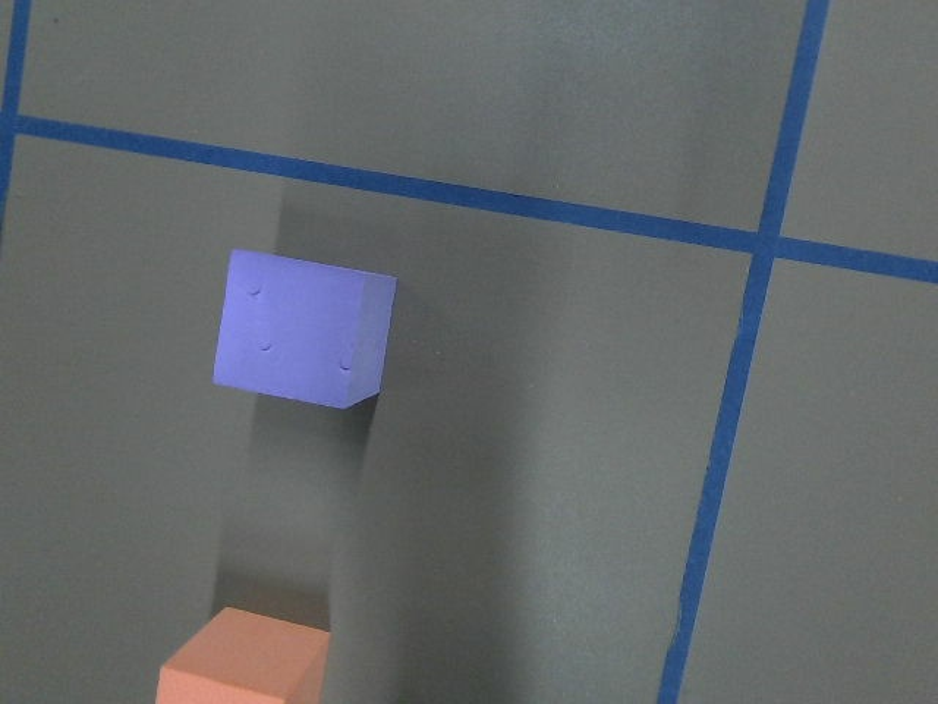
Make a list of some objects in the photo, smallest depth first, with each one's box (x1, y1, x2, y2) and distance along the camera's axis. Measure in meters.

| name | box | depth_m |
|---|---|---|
| purple cube | [214, 249, 396, 408] | 0.294 |
| orange cube | [157, 607, 330, 704] | 0.328 |

